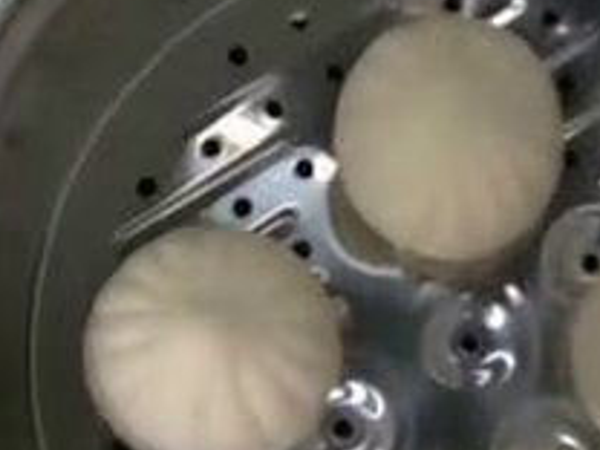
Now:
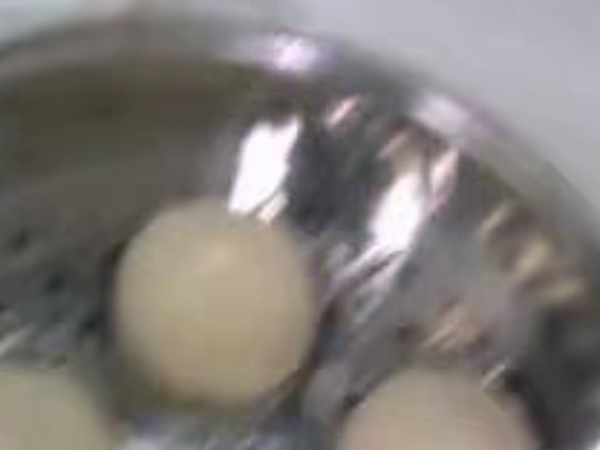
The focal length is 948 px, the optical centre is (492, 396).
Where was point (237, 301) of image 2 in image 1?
[463, 157]
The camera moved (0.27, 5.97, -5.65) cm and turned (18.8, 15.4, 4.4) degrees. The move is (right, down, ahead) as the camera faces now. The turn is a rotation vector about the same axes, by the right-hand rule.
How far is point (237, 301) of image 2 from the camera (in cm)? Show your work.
Same point in image 1: (463, 157)
Lens distortion: small
With the camera's turn undone = (463, 157) rotated by (-18.8, -15.4, -4.4) degrees = (195, 484)
Parallax in y = 484 − 301 = 183 px
Pixels from centre = 484 − 396 = 88 px
Depth = (focal length × move down − pixels from centre × move ahead) / parallax = (948 × 5.97 − 88 × (-5.65)) / 183 = (5659.56 − (-497.2)) / 183 = 6156.76 / 183 = 33.6 cm
